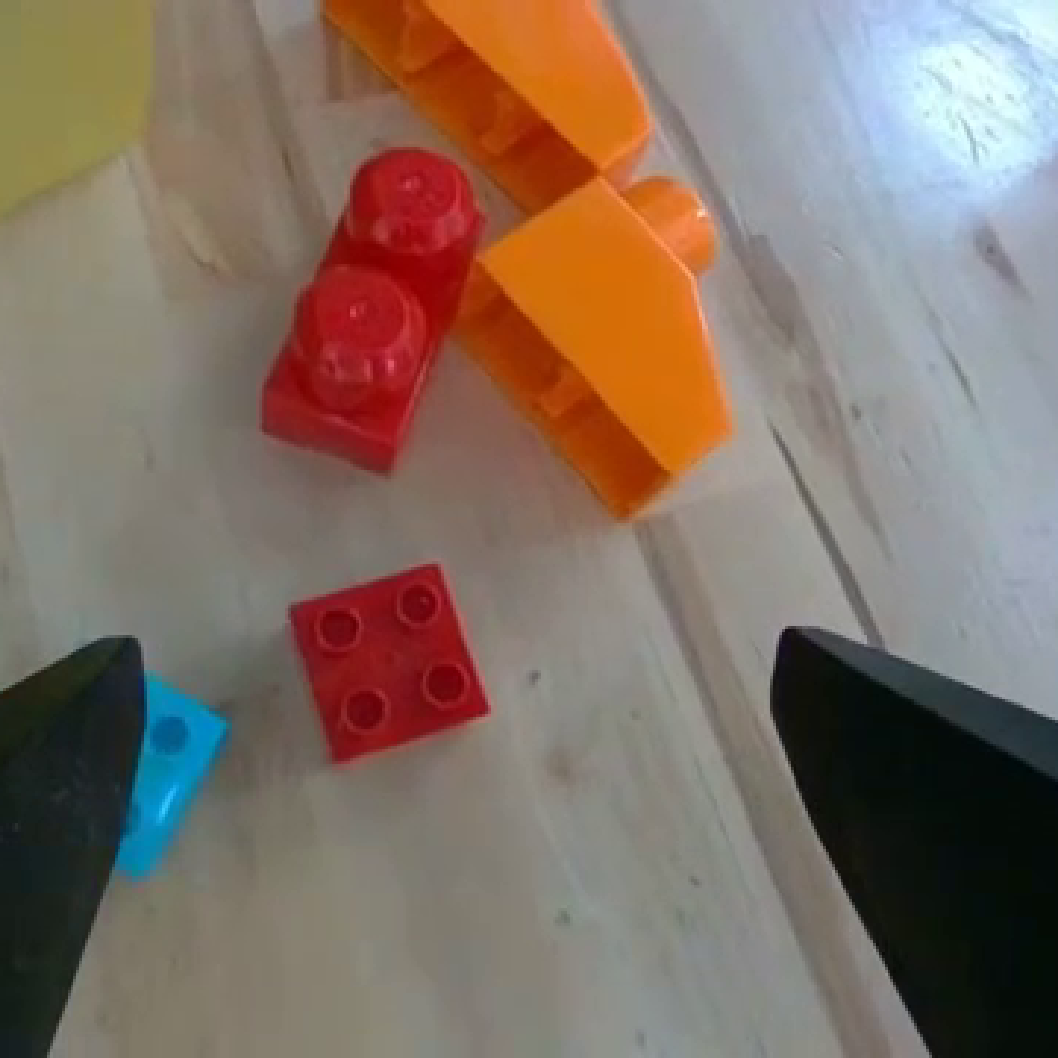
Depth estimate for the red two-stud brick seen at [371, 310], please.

About 18.9 centimeters.

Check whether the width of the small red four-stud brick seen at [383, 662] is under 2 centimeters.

Nope.

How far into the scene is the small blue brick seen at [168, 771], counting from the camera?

17.3 centimeters or so.

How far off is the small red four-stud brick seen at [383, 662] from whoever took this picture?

Looks like 18.5 centimeters.

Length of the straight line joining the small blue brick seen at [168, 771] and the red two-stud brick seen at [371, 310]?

9.5 centimeters

